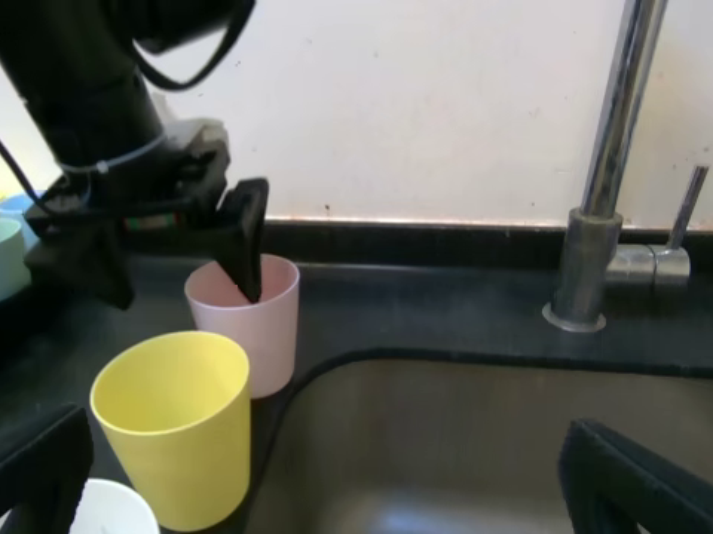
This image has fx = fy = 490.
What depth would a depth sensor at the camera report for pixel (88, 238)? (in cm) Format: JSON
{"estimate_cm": 24.8}
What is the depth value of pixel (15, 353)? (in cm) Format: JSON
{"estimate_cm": 38.2}
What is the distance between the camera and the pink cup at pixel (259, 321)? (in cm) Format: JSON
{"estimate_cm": 30.1}
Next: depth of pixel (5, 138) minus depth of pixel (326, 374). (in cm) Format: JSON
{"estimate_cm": 14.4}
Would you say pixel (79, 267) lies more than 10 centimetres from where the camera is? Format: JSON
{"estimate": true}
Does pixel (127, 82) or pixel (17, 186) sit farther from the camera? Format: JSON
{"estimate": "pixel (17, 186)"}
